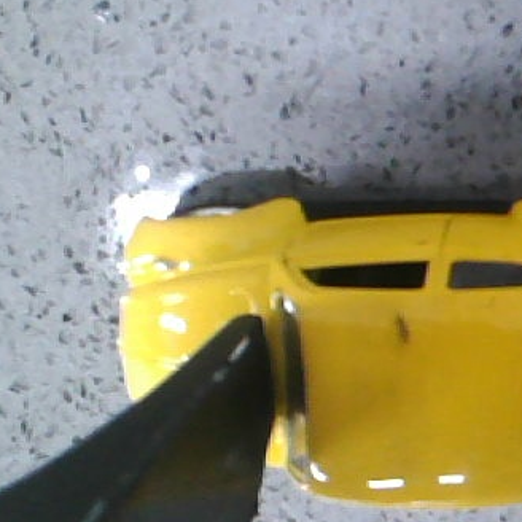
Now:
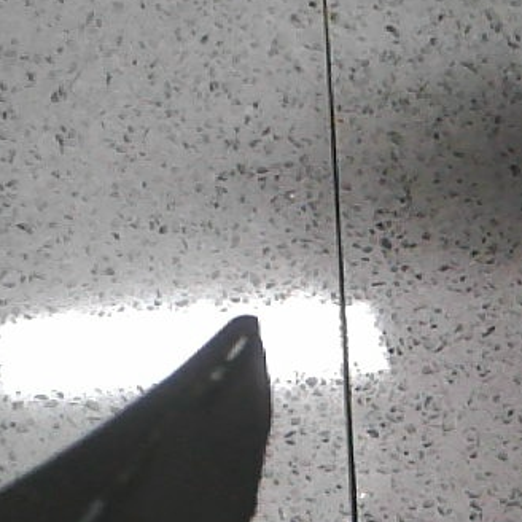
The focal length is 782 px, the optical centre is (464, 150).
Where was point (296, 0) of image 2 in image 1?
out of view
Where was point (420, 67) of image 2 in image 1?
out of view
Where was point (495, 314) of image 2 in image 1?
out of view
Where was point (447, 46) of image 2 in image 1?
out of view
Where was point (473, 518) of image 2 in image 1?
out of view
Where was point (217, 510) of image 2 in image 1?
on the gripper
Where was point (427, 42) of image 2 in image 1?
out of view
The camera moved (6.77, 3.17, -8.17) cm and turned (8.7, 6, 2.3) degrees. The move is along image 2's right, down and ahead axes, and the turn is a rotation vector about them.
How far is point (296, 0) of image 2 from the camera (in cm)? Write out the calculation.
Match in image 1: out of view, so can't triangulate
Depth ≈ 22.9 cm
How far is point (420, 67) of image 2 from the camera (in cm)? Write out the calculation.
Match in image 1: out of view, so can't triangulate
Depth ≈ 23.2 cm
